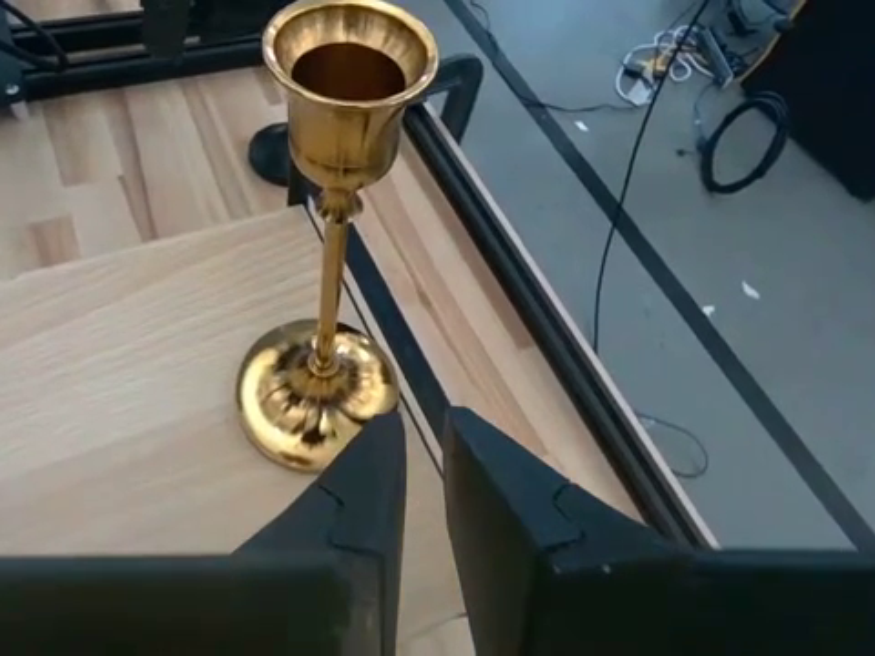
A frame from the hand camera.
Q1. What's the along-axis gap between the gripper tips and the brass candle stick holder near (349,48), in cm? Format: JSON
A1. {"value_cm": 4.7}

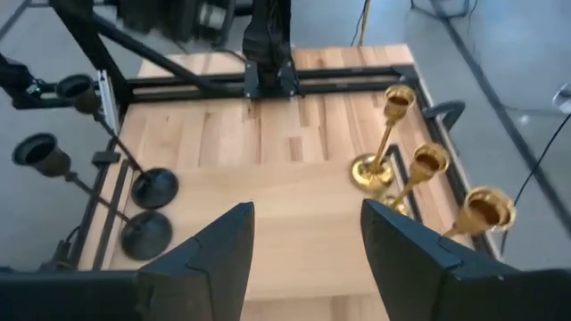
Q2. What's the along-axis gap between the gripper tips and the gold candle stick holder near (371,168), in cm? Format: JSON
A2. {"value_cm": 30.2}

